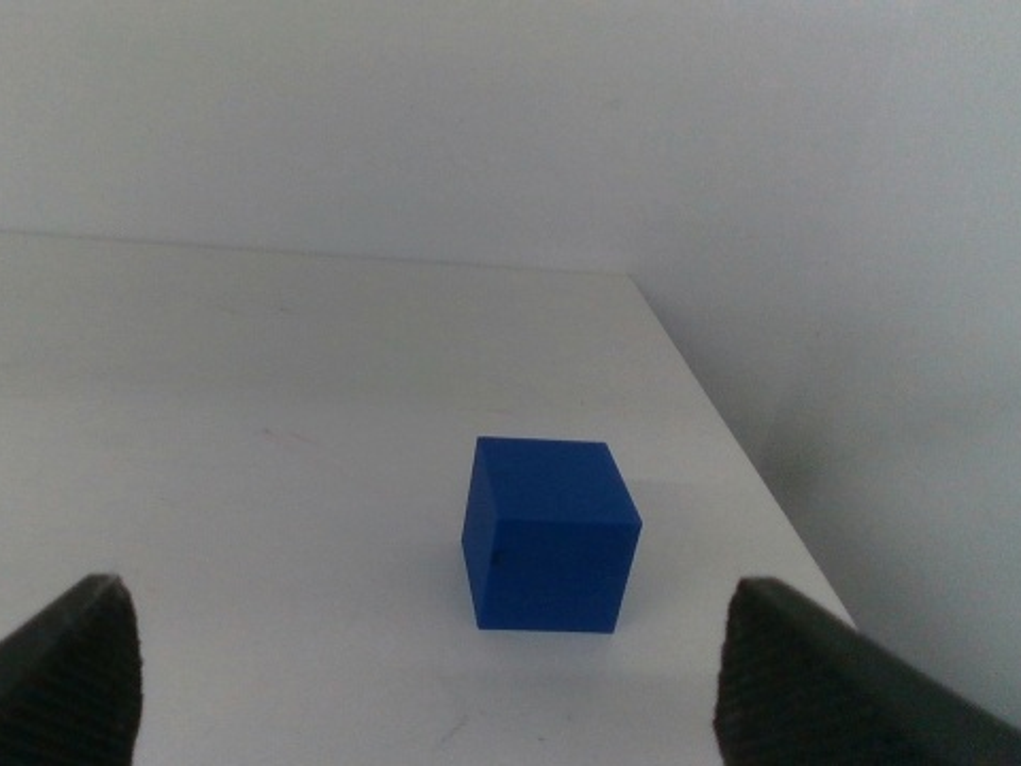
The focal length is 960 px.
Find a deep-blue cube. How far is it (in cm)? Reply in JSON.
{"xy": [551, 520], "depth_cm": 32.0}
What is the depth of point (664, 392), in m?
0.520
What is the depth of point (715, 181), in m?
0.624
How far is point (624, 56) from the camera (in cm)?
58.3
